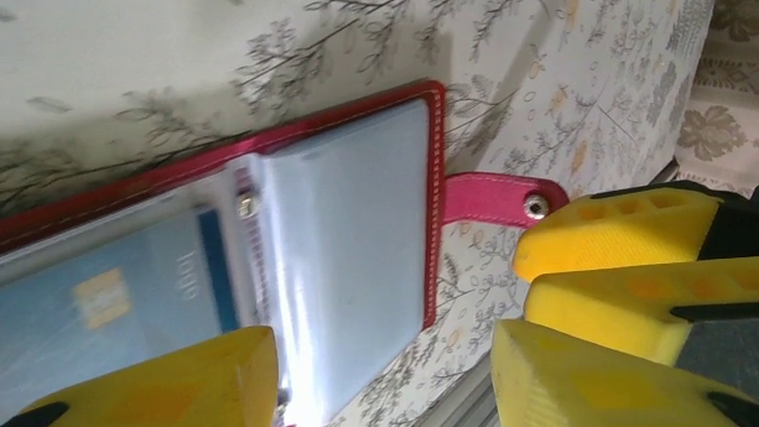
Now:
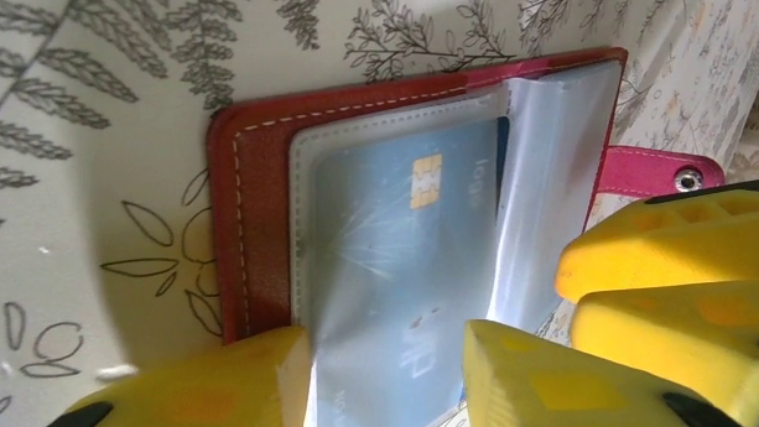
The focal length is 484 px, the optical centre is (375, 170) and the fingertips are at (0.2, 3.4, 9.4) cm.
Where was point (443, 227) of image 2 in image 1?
[151, 330]
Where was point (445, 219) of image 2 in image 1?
[150, 323]
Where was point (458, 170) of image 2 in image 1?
[152, 273]
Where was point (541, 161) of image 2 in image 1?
[298, 232]
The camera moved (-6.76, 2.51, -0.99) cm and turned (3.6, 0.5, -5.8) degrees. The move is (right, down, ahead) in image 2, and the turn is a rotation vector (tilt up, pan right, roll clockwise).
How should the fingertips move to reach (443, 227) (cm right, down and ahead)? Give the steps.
Same point in image 1: (151, 330)
Lens distortion: small
Corrected for the turn = (151, 330) rotated by (-3.6, -0.5, 5.8) degrees = (124, 341)
Parallax in x = 124 - 443 = -319 px
Pixels from centre = 124 - 375 = -251 px
Depth = (focal length * move right - pixels from centre * move ahead) / parallax = (484 * (-6.76) - (-251) * (-0.99)) / (-319) = (-3271.84 - 248.49) / (-319) = -3520.33 / (-319) = 11.0 cm
Right of the camera = (x - centre x) * depth / focal length = (443 - 375) * 11.0 / 484 = 1.5 cm
Down from the camera = (y - centre y) * depth / focal length = (227 - 170) * 11.0 / 484 = 1.3 cm
Offset = (right, down, depth) - fingertips = (1.5, 1.3, 11.0) - (0.2, 3.4, 9.4) = (1.3, -2.1, 1.6) cm
Would the fingertips close on that exact spot? no
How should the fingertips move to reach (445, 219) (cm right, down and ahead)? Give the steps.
Same point in image 1: (150, 323)
Lens distortion: small
Corrected for the turn = (150, 323) rotated by (-3.6, -0.5, 5.8) degrees = (124, 333)
Parallax in x = 124 - 445 = -321 px
Pixels from centre = 124 - 375 = -251 px
Depth = (focal length * move right - pixels from centre * move ahead) / parallax = (484 * (-6.76) - (-251) * (-0.99)) / (-321) = (-3271.84 - 248.49) / (-321) = -3520.33 / (-321) = 11.0 cm
Right of the camera = (x - centre x) * depth / focal length = (445 - 375) * 11.0 / 484 = 1.6 cm
Down from the camera = (y - centre y) * depth / focal length = (219 - 170) * 11.0 / 484 = 1.1 cm
Offset = (right, down, depth) - fingertips = (1.6, 1.1, 11.0) - (0.2, 3.4, 9.4) = (1.4, -2.3, 1.6) cm
Would the fingertips close on that exact spot? no
